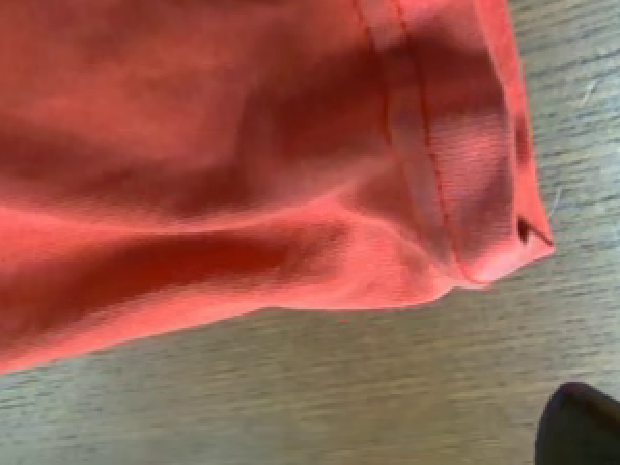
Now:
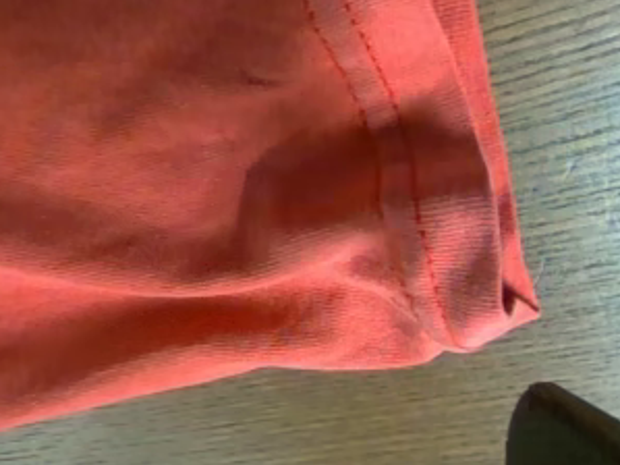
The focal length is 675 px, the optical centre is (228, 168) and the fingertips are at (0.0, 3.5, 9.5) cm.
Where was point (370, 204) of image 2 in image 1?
[377, 129]
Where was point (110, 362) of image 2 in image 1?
[106, 303]
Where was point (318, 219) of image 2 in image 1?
[322, 147]
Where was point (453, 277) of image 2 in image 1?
[464, 203]
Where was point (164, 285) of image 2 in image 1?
[160, 221]
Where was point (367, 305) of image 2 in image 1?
[372, 241]
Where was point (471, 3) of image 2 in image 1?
out of view
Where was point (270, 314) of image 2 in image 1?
[272, 251]
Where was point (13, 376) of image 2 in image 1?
[6, 319]
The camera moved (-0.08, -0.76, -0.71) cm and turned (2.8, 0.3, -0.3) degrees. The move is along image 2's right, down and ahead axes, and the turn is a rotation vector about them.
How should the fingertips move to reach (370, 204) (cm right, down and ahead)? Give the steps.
Match in image 1: (377, 129)
Lens distortion: small
Without the rotation = (377, 129) rotated by (-2.8, -0.3, 0.3) degrees = (373, 163)
Disparity in y = 163 - 204 = -41 px
Pixels from centre = 163 - 168 = -5 px
Depth = (focal length · move down - pixels from centre · move ahead) / disparity = (675 · (-0.76) - (-5) · (-0.71)) / (-41) = (-513 - 3.55) / (-41) = -516.55 / (-41) = 12.6 cm
Right of the camera = (x - centre x) · depth / focal length = (370 - 228) · 12.6 / 675 = 2.7 cm
Down from the camera = (y - centre y) · depth / focal length = (204 - 168) · 12.6 / 675 = 0.7 cm
Offset = (right, down, depth) - fingertips = (2.7, 0.7, 12.6) - (0.0, 3.5, 9.5) = (2.7, -2.8, 3.1) cm
If I closed now, would that point be between the fingertips? no
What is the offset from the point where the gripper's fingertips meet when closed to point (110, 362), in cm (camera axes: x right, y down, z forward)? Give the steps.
Match in image 1: (106, 303)
Lens distortion: small
Without the rotation = (106, 303) rotated by (-2.8, -0.3, 0.3) degrees = (100, 337)
Disparity in y = 337 - 362 = -25 px
Pixels from centre = 337 - 168 = 169 px
Depth = (focal length · move down - pixels from centre · move ahead) / disparity = (675 · (-0.76) - 169 · (-0.71)) / (-25) = (-513 - (-119.99)) / (-25) = -393.01 / (-25) = 15.7 cm
Right of the camera = (x - centre x) · depth / focal length = (110 - 228) · 15.7 / 675 = -2.7 cm
Down from the camera = (y - centre y) · depth / focal length = (362 - 168) · 15.7 / 675 = 4.5 cm
Offset = (right, down, depth) - fingertips = (-2.7, 4.5, 15.7) - (0.0, 3.5, 9.5) = (-2.7, 1.0, 6.2) cm
If I closed now, would that point be between the fingertips? no
